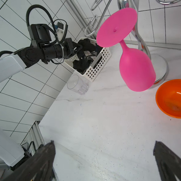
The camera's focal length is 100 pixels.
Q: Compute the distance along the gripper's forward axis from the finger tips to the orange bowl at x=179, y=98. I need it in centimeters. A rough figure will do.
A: 22
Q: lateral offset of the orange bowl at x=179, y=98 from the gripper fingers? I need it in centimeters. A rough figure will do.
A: 24 right
